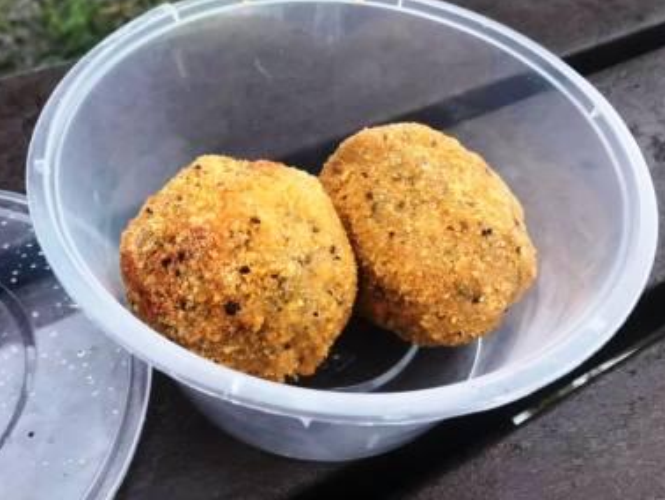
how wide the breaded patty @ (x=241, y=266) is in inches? 1.7 inches
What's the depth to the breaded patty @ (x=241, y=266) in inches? 9.8 inches
